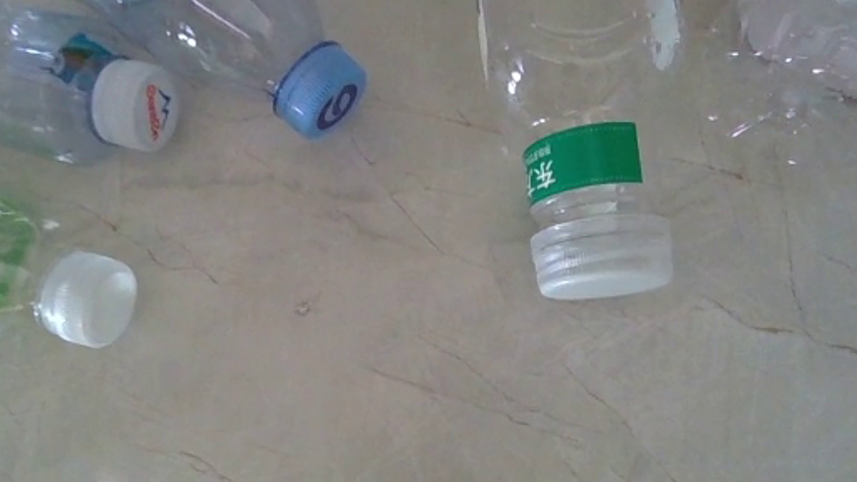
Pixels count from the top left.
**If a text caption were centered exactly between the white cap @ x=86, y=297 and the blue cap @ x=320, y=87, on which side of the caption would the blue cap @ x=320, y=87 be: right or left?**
Right.

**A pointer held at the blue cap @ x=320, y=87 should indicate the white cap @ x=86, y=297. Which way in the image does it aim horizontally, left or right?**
Left.

